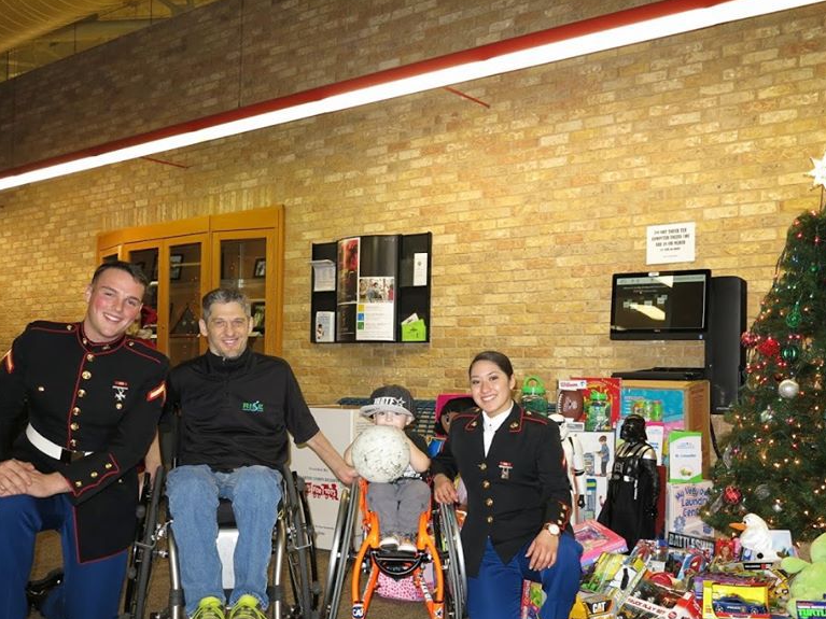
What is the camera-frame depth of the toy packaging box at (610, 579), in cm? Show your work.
Edge pixels: (581, 589), (645, 564)
Actual size across the line of sight ≈ 29.1 cm
Size in the image = √((645 - 581)² + (589 - 564)²) = 69 px
Focal length ≈ 820 px
Depth = focal length · actual size / size in the image = 820 · 29.1 / 69 = 345.8 cm
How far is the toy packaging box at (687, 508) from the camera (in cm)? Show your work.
Edge pixels: (707, 480), (708, 543)
Actual size across the line of sight ≈ 35.2 cm
Size in the image = √((708 - 707)² + (543 - 480)²) = 63 px
Depth = focal length · actual size / size in the image = 820 · 35.2 / 63 = 458.2 cm
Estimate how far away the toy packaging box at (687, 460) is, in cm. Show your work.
Edge pixels: (685, 430), (685, 483)
Actual size across the line of sight ≈ 29.5 cm
Size in the image = 483 - 430 = 53 px
Depth = focal length · actual size / size in the image = 820 · 29.5 / 53 = 456.4 cm
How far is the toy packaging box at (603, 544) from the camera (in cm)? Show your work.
Edge pixels: (580, 559), (625, 541)
Actual size across the line of sight ≈ 22.6 cm
Size in the image = √((625 - 580)² + (559 - 541)²) = 48 px
Depth = focal length · actual size / size in the image = 820 · 22.6 / 48 = 386.1 cm
